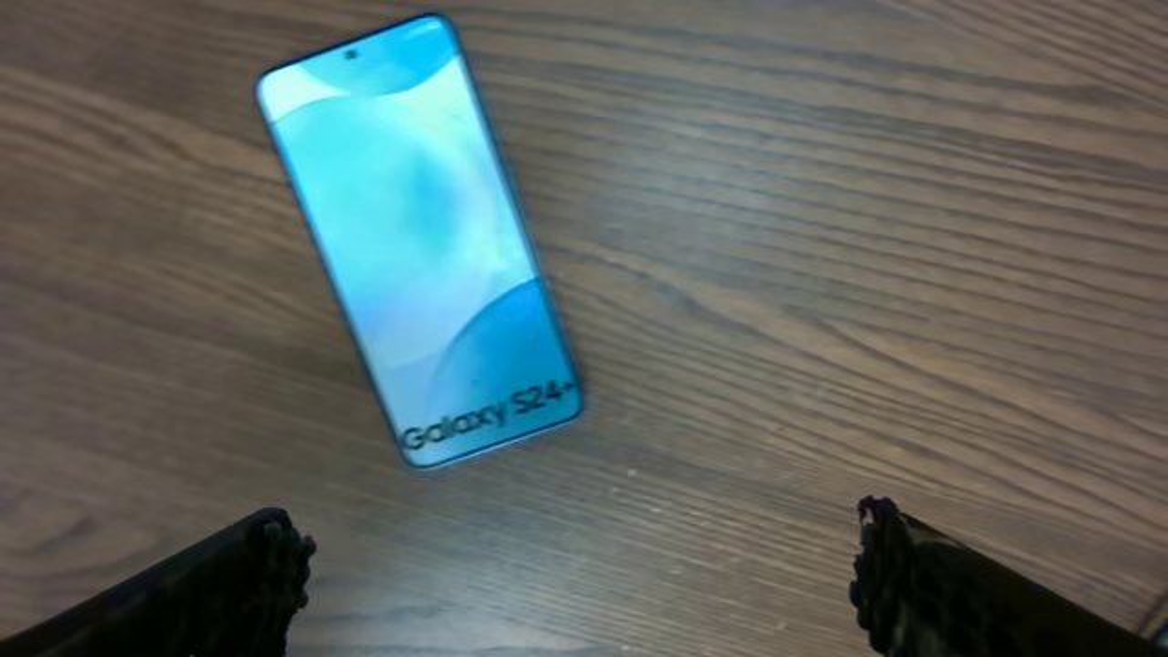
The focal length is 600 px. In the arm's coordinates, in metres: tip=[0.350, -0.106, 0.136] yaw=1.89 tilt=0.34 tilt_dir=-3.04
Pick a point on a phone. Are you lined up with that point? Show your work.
Phone: at (371, 106)
Spot straight below the gripper: (557, 374)
Offset right in the picture ≈ -0.066 m
Offset up in the picture ≈ 0.097 m
Picture right, in the arm's axes = (cos(yaw), sin(yaw)) = (cos(1.89), sin(1.89)) = (-0.314, 0.949)
Picture up, in the arm's axes = (-sin(yaw), cos(yaw)) = (-0.949, -0.314)
Move = offset right × picture right + offset up × picture up = -0.066 × (-0.314, 0.949) + 0.097 × (-0.949, -0.314) = (-0.071, -0.093) m
Goal = tip + move = (0.350, -0.106) + (-0.071, -0.093) = (0.279, -0.199) m
Length of the move = √((-0.071)² + (-0.093)²) = 0.117 m
Lined up (within 0.02 m)? 0.117 ≥ 0.02, so no
